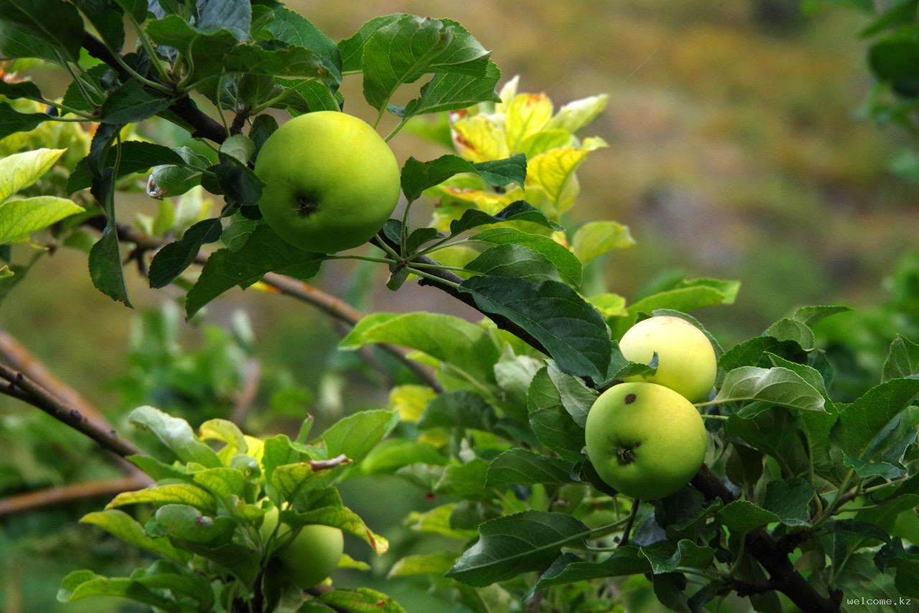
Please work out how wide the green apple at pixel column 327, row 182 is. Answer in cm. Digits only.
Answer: 6.3
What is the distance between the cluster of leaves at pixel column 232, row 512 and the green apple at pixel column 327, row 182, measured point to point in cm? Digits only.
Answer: 22.8
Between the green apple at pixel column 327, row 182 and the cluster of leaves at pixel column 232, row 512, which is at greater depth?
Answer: cluster of leaves
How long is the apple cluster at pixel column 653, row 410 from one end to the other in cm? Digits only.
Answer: 8.7
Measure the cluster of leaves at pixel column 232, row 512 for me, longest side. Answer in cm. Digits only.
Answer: 20.4
